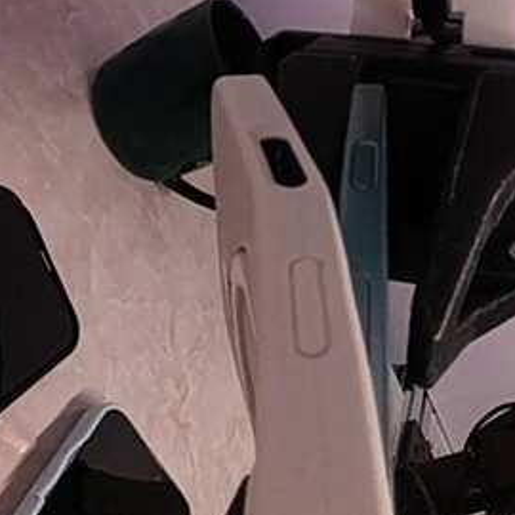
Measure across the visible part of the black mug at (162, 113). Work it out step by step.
True size ≈ 10.2 cm
Edge pixels: (143, 178), (194, 6)
Apparent size = √((194 − 143)² + (178 − 6)²) = 179 px
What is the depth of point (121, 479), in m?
0.25
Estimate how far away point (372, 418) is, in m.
0.06
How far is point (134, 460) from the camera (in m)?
0.26
